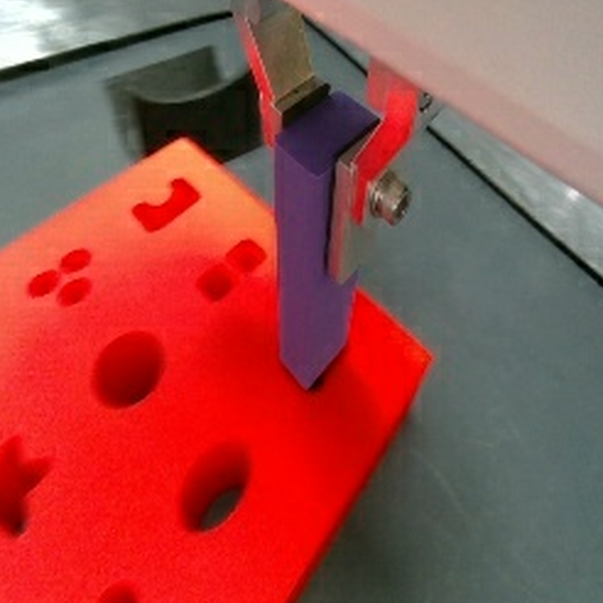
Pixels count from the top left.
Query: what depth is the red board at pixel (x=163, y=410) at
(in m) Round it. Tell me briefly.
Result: Maybe 0.19 meters.
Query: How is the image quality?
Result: Slightly soft and grainy, with strongly saturated colours.
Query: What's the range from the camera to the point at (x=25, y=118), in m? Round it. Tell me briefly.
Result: Depth: 0.39 meters.
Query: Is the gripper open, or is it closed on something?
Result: The gripper is closed on an object, with its jaws pressed against both sides.
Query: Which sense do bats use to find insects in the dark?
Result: Many bats use hearing, listening for the echoes of their own calls.
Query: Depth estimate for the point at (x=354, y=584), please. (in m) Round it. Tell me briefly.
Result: I'd say 0.20 meters.
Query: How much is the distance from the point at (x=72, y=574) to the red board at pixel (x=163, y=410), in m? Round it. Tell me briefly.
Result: Straight line: 0.06 meters.
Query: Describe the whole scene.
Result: A gripper with metal and red jaws holds a purple rectangular block upright over a bright red board with cutouts of various shapes. The board rests on a grey surface, and a dark piece with a curved notch lies behind it.
